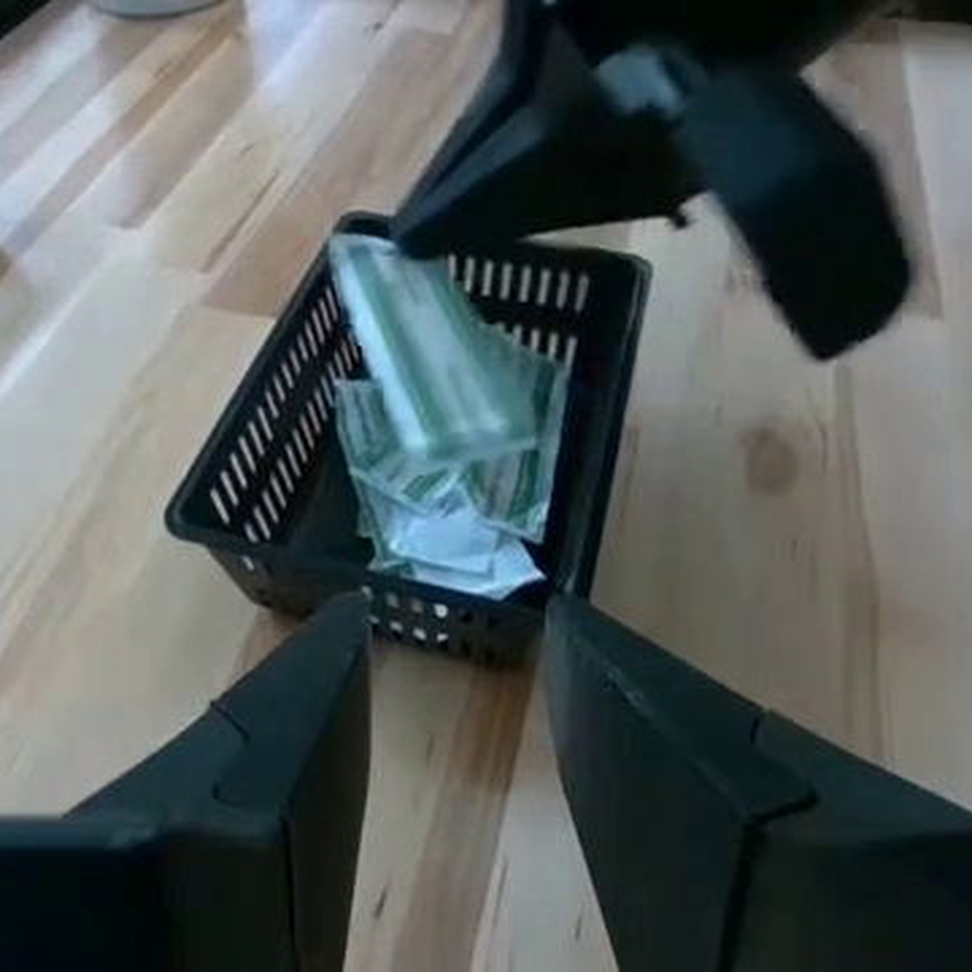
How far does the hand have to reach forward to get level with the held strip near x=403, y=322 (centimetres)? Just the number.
15.8
